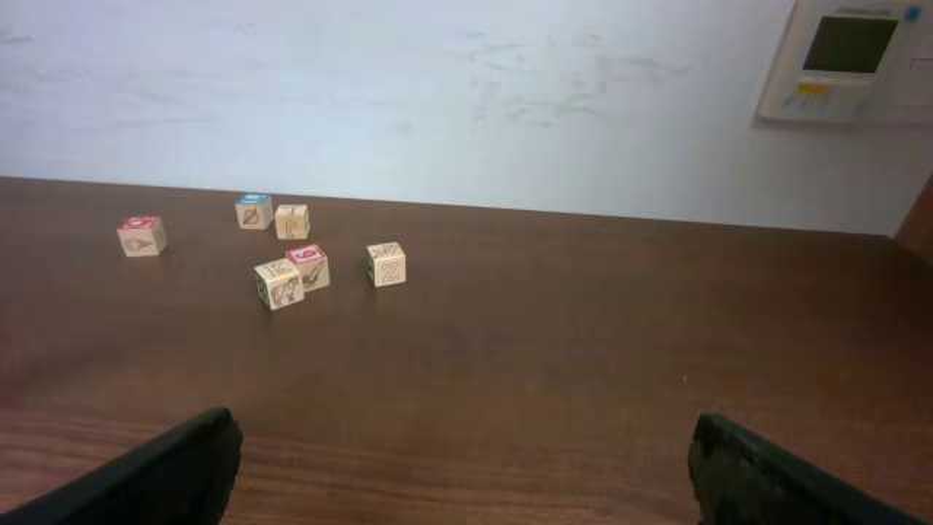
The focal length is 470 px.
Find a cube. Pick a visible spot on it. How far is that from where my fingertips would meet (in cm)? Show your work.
Where the fingertips would meet: pixel (461, 434), depth ≈ 9.5 cm
Cube: pixel (143, 241), depth ≈ 46.8 cm
Ahead = object depth - fingertip depth = 46.8 - 9.5 = 37.3 cm
Right of the fingertips ≈ -31.8 cm
Down from the fingertips ≈ -5.4 cm
Total distance = √(ahead² + right² + down²) = √(37.3² + (-31.8)² + (-5.4)²) = 49.3 cm
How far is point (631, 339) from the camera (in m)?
0.408
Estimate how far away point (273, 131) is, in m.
0.616
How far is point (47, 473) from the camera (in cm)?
26.7
